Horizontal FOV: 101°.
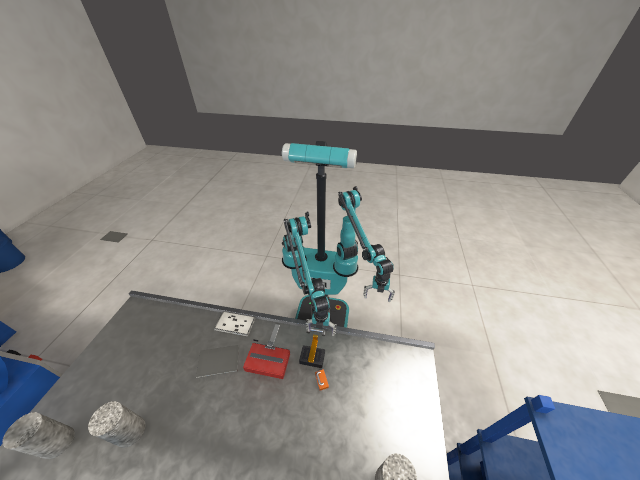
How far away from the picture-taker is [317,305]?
1.208 m

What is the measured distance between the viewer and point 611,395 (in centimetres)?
213.9

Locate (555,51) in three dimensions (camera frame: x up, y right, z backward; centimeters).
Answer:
(370.8, 463.2, -525.4)

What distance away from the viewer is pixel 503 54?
17.822 feet

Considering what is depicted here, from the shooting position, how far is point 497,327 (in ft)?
8.498

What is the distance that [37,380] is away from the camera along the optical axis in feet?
5.720

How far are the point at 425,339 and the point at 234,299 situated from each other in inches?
76.81

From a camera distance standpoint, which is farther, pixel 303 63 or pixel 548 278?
pixel 303 63

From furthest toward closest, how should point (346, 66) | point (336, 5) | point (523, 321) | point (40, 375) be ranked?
point (346, 66) → point (336, 5) → point (523, 321) → point (40, 375)

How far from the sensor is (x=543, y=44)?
5.221m

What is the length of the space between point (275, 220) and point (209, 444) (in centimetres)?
289.2

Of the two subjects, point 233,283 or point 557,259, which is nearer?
point 233,283

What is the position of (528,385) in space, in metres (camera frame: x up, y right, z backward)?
(-1.200, 1.720, -2.203)

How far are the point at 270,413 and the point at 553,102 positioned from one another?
7.941 m

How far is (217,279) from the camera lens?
3044 millimetres

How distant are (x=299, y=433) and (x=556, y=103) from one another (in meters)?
7.939

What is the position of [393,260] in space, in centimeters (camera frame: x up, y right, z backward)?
(-25.0, 89.5, -325.3)

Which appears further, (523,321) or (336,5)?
(336,5)

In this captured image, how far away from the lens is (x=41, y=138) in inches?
153.79

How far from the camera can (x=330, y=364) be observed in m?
1.490

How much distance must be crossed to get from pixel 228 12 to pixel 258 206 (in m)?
4.903

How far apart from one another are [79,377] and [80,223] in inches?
130.79

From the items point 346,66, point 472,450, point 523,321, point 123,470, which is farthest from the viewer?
point 346,66
